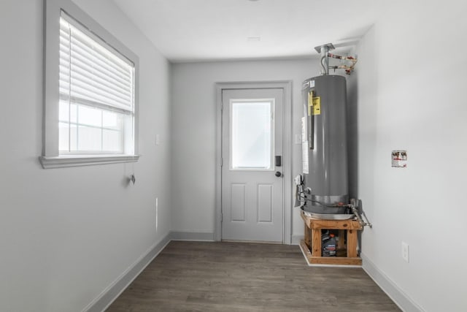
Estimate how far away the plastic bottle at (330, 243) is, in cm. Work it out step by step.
Edge pixels: (328, 231), (328, 256)
True span ≈ 26.6 cm
Apparent span = 256 − 231 = 25 px
Focal length ≈ 260 px
Depth = focal length × true span ÷ apparent span = 260 × 26.6 ÷ 25 = 276.6 cm
